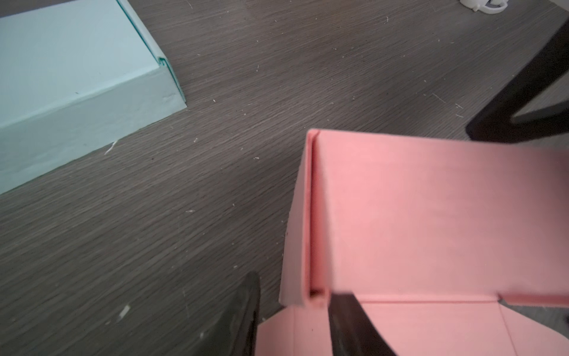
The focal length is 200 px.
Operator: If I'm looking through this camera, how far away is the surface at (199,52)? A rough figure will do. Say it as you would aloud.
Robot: Eight inches
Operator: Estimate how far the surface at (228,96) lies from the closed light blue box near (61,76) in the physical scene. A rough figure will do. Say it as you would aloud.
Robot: Four inches
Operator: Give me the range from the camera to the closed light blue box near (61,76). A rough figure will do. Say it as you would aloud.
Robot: Five inches
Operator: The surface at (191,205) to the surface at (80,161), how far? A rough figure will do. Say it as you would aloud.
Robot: Four inches
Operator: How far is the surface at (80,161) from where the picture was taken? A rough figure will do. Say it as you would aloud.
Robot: Six inches
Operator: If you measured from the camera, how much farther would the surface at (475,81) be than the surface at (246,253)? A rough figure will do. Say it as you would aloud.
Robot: Four inches
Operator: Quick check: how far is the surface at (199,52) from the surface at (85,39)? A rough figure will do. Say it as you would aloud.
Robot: Four inches
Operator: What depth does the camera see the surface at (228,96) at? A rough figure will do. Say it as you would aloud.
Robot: Seven inches
